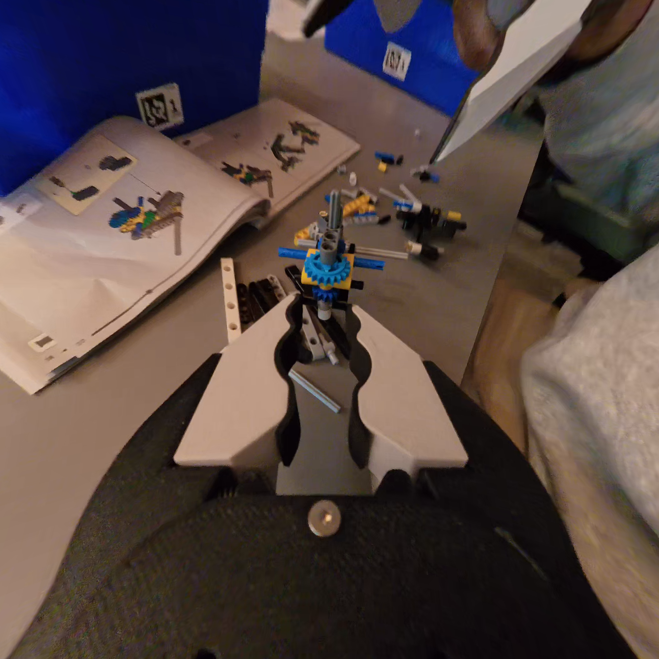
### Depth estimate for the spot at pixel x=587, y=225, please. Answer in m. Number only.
0.359

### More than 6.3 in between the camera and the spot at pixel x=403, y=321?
yes

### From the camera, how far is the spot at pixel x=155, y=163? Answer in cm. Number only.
20.2

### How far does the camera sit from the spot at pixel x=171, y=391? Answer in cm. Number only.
15.6

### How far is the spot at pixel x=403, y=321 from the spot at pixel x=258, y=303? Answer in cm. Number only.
11.2

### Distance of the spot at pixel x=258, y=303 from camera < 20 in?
yes

